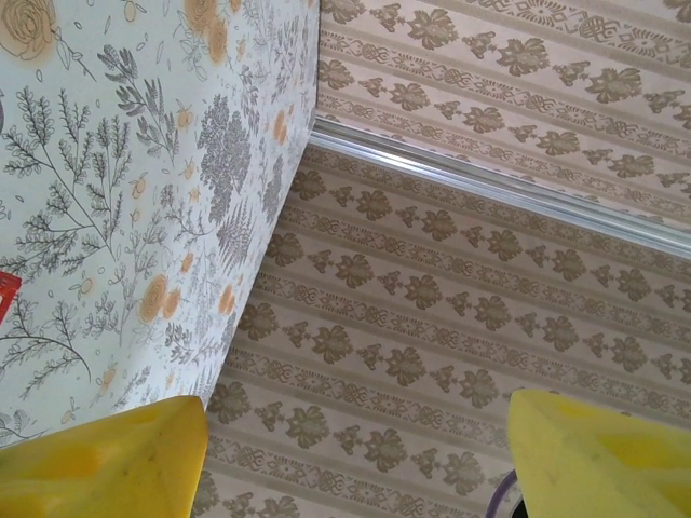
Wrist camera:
fingertip-to-red tag distance:
0.15 m
